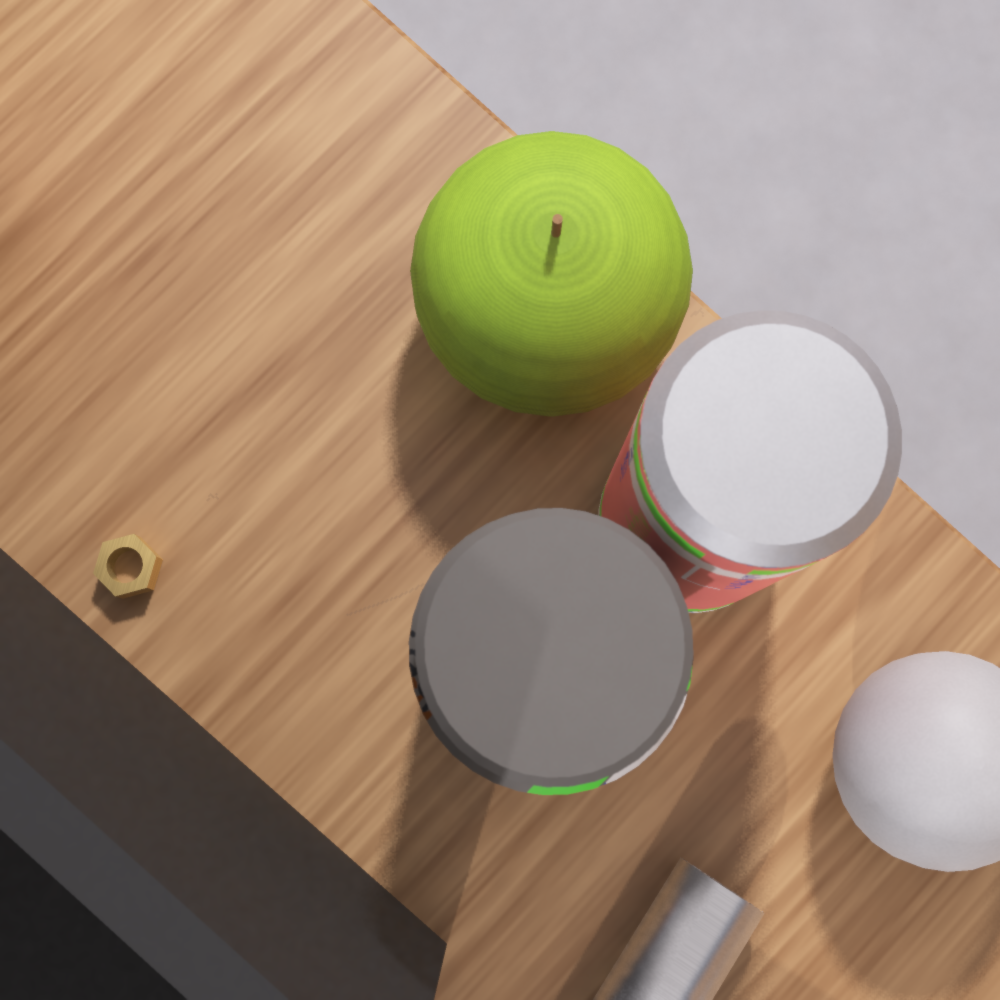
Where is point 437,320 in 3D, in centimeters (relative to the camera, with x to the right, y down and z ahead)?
(-1.6, -4.7, 37.4)

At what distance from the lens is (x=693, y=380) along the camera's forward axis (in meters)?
0.287

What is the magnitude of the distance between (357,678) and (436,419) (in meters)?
0.079

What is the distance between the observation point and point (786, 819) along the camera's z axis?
15.94 inches

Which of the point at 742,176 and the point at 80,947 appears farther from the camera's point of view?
the point at 742,176

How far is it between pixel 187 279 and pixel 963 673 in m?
0.247

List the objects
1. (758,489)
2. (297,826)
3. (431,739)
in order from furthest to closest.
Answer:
(431,739) → (297,826) → (758,489)

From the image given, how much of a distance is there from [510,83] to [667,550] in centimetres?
99.8

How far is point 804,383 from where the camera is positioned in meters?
0.287

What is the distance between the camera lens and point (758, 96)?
1239 millimetres

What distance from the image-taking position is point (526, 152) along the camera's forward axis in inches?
14.48

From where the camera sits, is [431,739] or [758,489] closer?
[758,489]

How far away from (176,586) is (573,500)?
11.8cm

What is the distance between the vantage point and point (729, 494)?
0.929ft

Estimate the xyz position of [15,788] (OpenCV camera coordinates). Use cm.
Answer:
(-8.1, 4.8, 23.9)

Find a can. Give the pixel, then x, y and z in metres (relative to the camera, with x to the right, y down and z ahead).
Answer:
[756,454], at (0.051, -0.009, 0.284)

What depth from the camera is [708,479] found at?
28.4cm

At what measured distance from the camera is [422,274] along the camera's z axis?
0.376 metres

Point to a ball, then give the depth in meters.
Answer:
(925, 760), 0.354 meters
